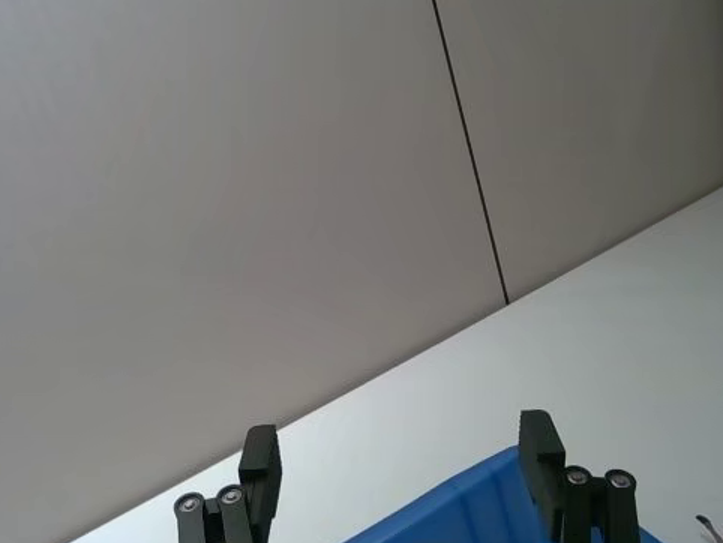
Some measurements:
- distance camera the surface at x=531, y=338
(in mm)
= 576
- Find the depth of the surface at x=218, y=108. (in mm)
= 481
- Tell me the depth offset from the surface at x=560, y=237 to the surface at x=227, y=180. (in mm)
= -177
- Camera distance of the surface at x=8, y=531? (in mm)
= 462
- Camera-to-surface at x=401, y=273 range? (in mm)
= 587
